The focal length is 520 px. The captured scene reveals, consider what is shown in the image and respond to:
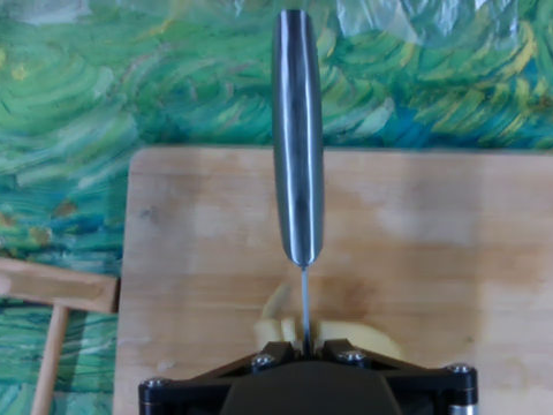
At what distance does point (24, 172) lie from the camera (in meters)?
0.347

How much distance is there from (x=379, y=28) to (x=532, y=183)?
0.407 ft

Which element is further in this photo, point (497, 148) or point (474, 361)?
point (497, 148)

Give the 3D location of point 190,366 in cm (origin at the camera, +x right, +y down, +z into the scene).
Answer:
(-4.2, 7.8, 30.7)

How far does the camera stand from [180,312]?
313 millimetres

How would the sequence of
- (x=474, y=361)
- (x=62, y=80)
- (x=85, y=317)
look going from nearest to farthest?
(x=474, y=361) < (x=85, y=317) < (x=62, y=80)

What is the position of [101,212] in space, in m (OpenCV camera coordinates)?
(-0.094, 0.002, 0.339)

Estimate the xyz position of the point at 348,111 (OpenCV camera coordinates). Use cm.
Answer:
(4.2, -5.5, 33.9)

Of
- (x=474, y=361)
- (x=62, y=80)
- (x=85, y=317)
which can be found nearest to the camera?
(x=474, y=361)

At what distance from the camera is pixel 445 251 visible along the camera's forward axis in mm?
311

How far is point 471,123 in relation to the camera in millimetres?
334

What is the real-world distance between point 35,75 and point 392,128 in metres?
0.205

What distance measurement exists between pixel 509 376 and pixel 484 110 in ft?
0.476

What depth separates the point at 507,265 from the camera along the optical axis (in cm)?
30.8

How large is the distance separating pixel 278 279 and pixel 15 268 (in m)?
0.138

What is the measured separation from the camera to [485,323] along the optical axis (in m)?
0.304

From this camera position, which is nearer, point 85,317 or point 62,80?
point 85,317

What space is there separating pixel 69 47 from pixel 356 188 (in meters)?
0.185

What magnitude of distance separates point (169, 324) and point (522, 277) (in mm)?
182

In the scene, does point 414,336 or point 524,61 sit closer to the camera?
point 414,336

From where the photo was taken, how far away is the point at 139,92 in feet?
1.152

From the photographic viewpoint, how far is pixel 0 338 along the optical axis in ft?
1.080

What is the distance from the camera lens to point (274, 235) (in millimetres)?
318
